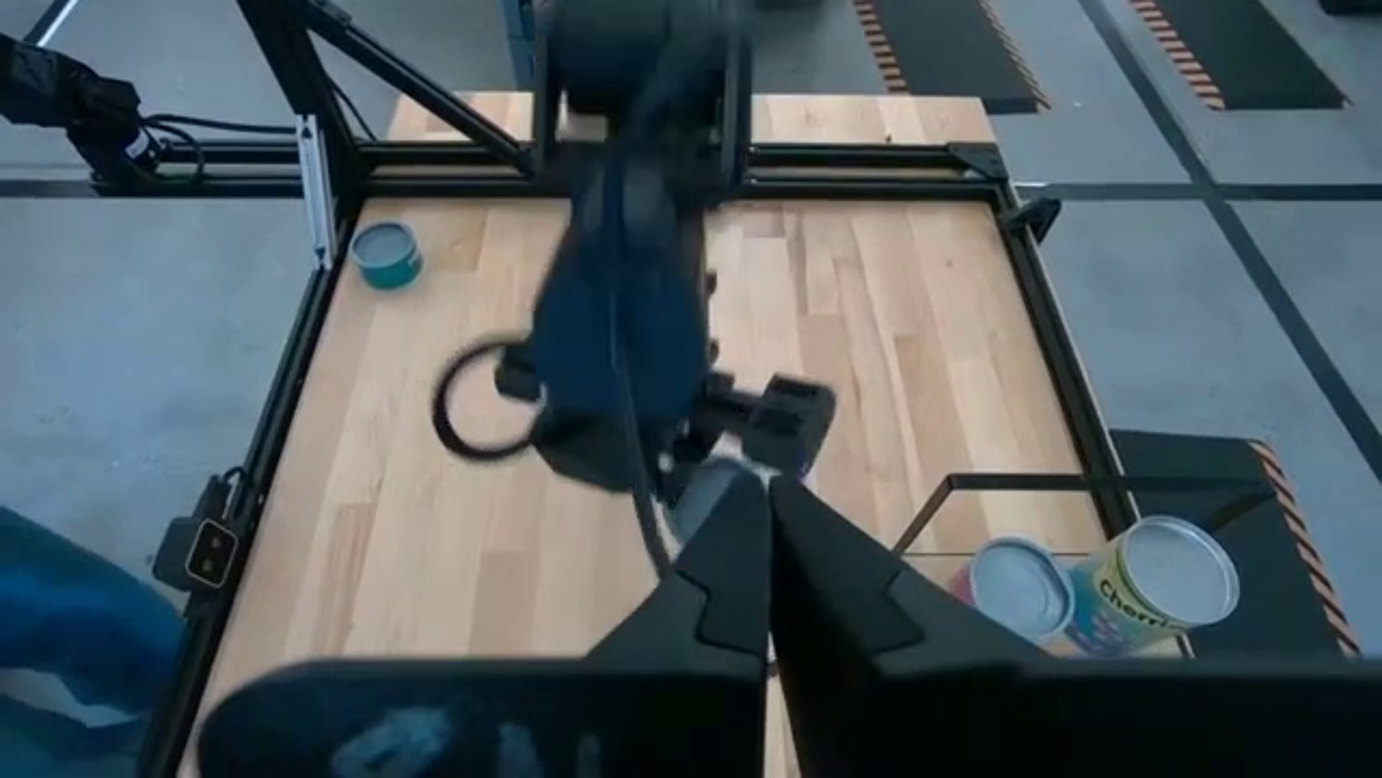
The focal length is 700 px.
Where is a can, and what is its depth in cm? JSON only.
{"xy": [1158, 580], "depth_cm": 43.0}
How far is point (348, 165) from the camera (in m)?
0.76
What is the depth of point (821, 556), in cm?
7.6
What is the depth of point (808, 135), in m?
0.85
